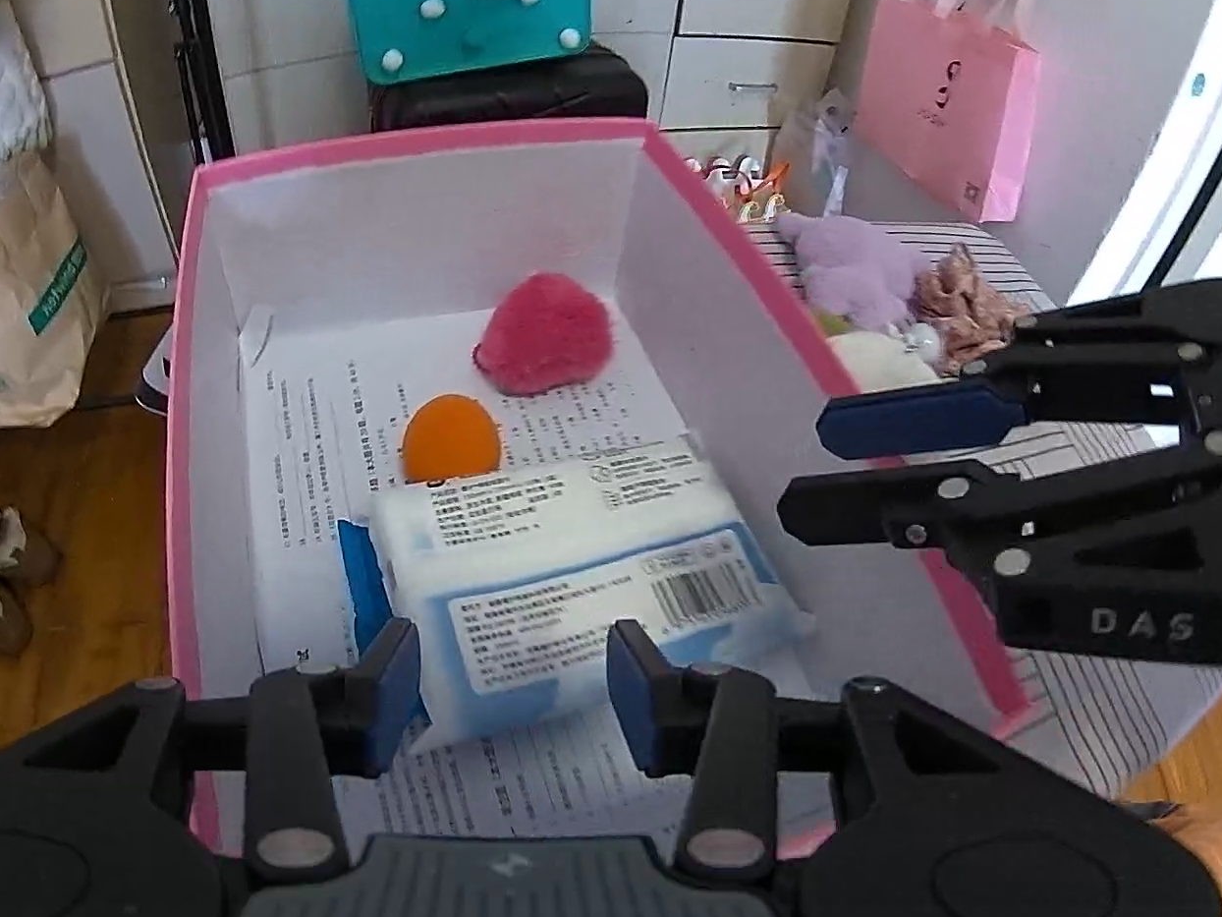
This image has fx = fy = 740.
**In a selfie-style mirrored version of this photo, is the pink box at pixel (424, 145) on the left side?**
No.

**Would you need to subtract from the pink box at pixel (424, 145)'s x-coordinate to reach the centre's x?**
No.

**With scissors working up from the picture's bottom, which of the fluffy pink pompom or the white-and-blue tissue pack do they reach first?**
The white-and-blue tissue pack.

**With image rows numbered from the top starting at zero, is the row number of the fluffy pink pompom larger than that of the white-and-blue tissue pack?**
No.

